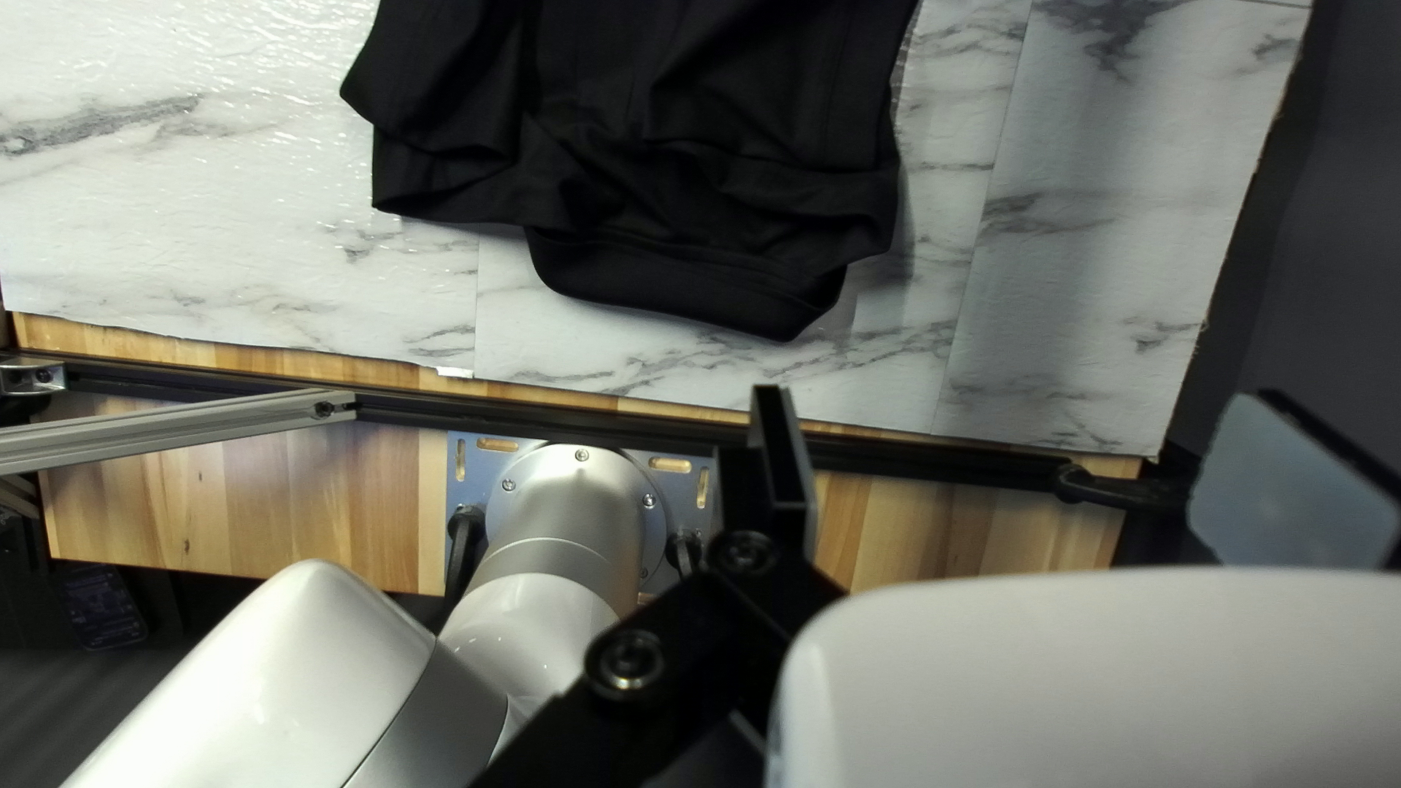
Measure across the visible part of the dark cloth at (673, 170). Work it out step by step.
Real span ≈ 30.3 cm
Endpoints: (373, 170), (897, 170)
Span in the image = 897 − 373 = 524 px
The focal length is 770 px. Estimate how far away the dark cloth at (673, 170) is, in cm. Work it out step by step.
Distance from the camera = focal length × real span / span in the image = 770 × 30.3 / 524 = 44.5 cm
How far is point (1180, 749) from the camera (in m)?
0.062
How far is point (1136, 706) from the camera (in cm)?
6.6
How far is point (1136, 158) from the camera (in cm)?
46.0
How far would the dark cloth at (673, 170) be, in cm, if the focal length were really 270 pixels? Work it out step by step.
Distance from the camera = focal length × real span / span in the image = 270 × 30.3 / 524 = 15.6 cm
